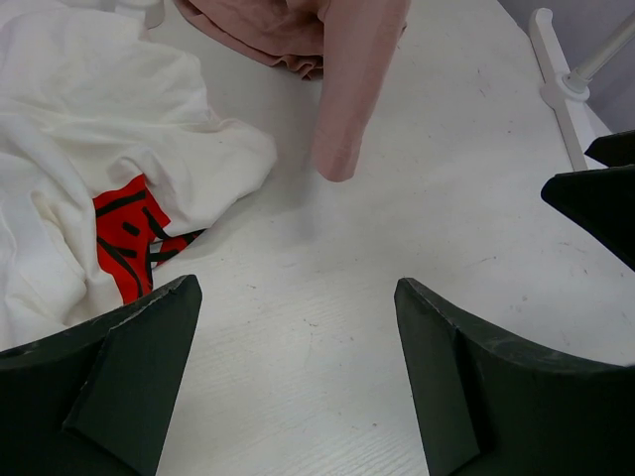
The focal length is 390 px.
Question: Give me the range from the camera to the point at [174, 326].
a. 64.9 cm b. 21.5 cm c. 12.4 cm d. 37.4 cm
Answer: c.

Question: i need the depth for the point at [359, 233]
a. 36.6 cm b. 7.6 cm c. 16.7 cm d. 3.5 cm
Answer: a.

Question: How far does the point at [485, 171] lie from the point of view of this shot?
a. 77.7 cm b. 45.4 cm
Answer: b.

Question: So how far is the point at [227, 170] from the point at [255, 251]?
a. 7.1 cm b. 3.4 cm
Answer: a.

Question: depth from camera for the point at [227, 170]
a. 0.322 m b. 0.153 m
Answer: a.

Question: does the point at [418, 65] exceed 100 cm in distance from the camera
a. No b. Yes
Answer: a.

